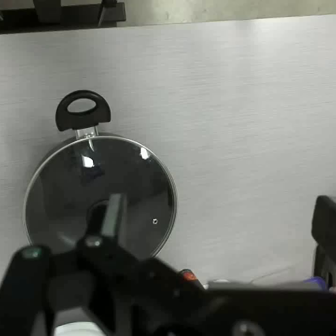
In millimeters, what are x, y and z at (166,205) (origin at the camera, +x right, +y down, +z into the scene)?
(-3, 60, 550)

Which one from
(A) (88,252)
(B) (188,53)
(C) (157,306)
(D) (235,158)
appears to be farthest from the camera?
(D) (235,158)

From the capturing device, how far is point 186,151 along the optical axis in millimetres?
686

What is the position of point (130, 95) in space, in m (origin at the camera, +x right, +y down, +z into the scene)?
(-0.070, -0.135, 0.630)

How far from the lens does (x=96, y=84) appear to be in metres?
0.609

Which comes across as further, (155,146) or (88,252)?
(155,146)

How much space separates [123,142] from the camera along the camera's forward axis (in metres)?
0.543

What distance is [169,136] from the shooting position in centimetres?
66.9

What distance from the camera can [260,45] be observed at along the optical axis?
26.78 inches

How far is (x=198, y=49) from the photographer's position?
647 mm

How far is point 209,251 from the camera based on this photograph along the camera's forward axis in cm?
75.4

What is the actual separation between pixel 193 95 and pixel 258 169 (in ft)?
0.708

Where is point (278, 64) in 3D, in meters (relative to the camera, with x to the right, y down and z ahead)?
(0.221, -0.208, 0.700)

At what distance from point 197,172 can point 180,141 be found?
0.074 meters

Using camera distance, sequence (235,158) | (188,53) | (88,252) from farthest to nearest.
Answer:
1. (235,158)
2. (188,53)
3. (88,252)

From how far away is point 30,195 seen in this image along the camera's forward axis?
1.750 ft

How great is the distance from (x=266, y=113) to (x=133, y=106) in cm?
28.1

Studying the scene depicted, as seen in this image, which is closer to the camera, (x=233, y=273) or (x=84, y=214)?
(x=84, y=214)

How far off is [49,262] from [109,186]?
1.528 ft

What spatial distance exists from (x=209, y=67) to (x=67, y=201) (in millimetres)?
364

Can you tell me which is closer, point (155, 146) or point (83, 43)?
point (83, 43)

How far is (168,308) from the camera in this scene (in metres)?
0.081

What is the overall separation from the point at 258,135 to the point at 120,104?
0.972 feet
